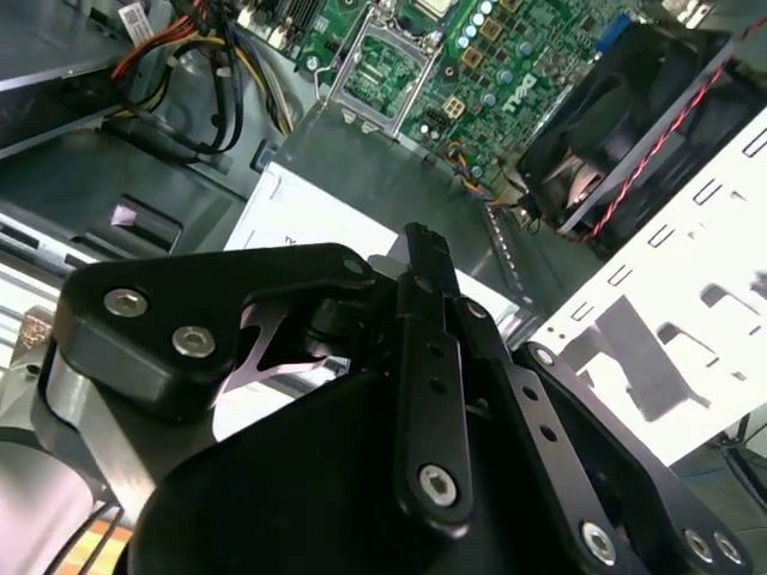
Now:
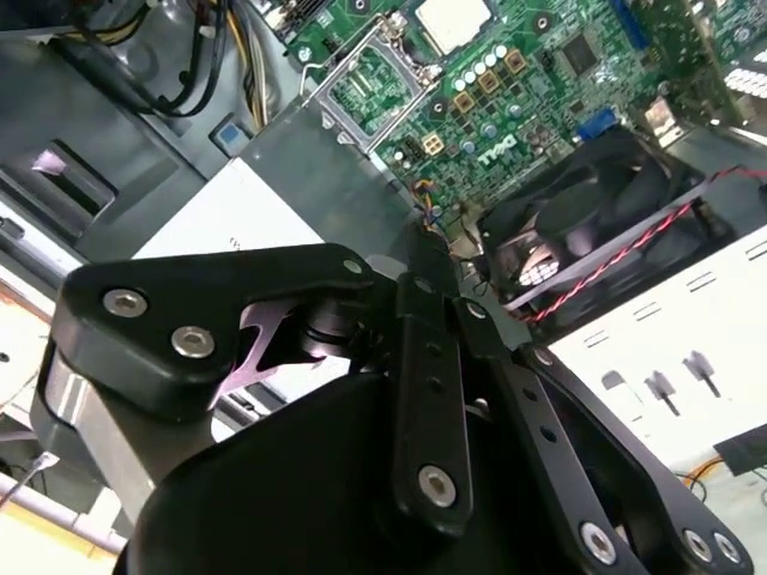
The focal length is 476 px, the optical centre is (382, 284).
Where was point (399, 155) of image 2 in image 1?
[425, 128]
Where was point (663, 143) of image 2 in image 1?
[690, 26]
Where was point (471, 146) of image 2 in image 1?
[492, 98]
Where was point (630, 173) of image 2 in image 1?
[657, 65]
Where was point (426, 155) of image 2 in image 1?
[450, 120]
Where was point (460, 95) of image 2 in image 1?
[467, 51]
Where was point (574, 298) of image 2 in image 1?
[625, 204]
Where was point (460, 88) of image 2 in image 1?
[465, 44]
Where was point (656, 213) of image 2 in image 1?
[687, 90]
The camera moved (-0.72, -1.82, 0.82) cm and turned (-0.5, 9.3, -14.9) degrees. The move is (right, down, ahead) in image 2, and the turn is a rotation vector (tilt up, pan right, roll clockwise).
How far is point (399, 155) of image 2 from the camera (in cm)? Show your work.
In image 1: (425, 128)
Lens distortion: small
With the camera's turn undone = (425, 128) rotated by (0.5, -9.3, 14.9) degrees = (387, 131)
Disparity in y = 131 - 155 = -24 px
Pixels from centre = 131 - 284 = -153 px
Depth = (focal length * move down - pixels from centre * move ahead) / disparity = (476 * (-1.82) - (-153) * 0.82) / (-24) = (-866.32 - (-125.46)) / (-24) = -740.86 / (-24) = 30.9 cm
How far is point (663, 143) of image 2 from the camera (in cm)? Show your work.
In image 1: (690, 26)
Lens distortion: small
With the camera's turn undone = (690, 26) rotated by (0.5, -9.3, 14.9) degrees = (641, 116)
Disparity in y = 116 - 143 = -27 px
Pixels from centre = 116 - 284 = -168 px
Depth = (focal length * move down - pixels from centre * move ahead) / disparity = (476 * (-1.82) - (-168) * 0.82) / (-27) = (-866.32 - (-137.76)) / (-27) = -728.56 / (-27) = 27.0 cm
